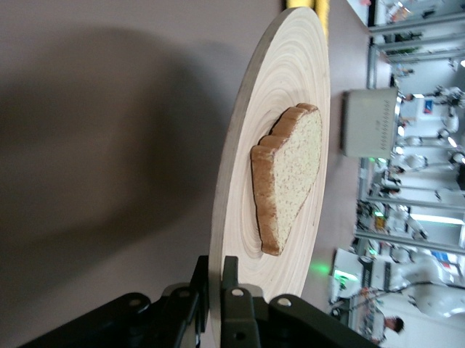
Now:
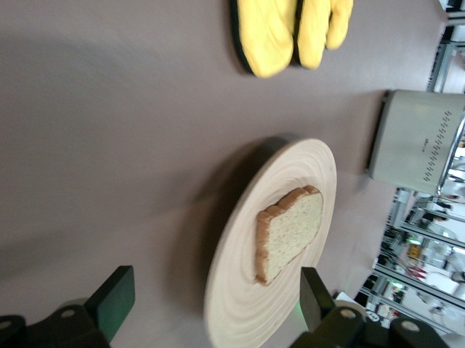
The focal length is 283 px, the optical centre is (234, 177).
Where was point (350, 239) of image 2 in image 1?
[338, 204]
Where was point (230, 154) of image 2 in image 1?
hidden
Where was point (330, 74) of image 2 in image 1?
hidden
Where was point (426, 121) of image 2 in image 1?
[374, 109]
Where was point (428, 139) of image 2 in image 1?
[378, 120]
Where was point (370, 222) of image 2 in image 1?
[347, 192]
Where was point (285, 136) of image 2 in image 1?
hidden
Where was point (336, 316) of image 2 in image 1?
on the gripper
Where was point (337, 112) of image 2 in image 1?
hidden
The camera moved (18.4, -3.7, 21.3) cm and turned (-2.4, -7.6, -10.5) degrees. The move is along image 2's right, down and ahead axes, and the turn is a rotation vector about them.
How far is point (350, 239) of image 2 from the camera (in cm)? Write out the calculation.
Same point in image 1: (338, 204)
Lens distortion: small
Without the rotation = (338, 204) rotated by (2.4, 7.6, 10.5) degrees = (376, 216)
Shift in x = 376 - 350 = 26 px
Pixels from centre = 376 - 234 = 142 px
Depth = (focal length * move right - pixels from centre * move ahead) / shift = (283 * 18.4 - 142 * 21.3) / 26 = (5207.2 - 3024.6) / 26 = 2182.6 / 26 = 83.9 cm
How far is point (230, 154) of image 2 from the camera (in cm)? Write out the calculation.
Same point in image 1: hidden, so can't triangulate
Estimated depth ≈ 29.1 cm
